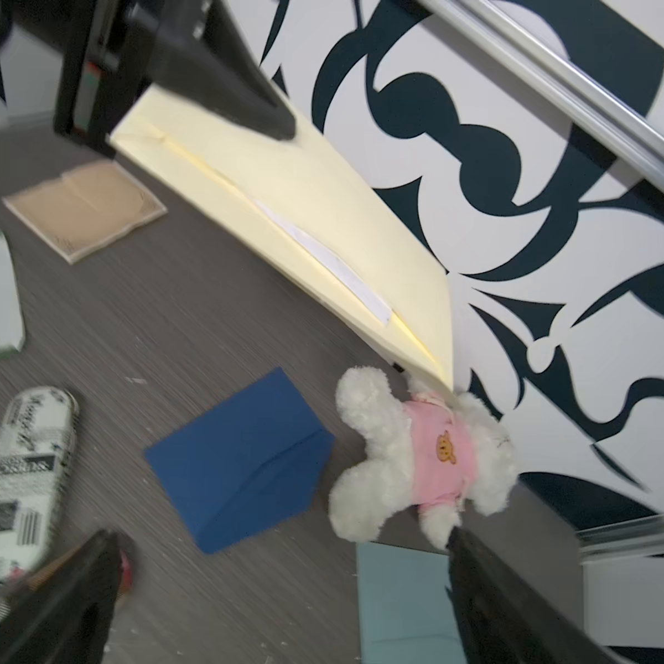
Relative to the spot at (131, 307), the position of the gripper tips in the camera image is lower.
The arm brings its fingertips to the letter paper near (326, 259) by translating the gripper 1.5 centimetres right, 3.9 centimetres up and 11.3 centimetres forward.
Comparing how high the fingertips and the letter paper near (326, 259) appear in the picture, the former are lower.
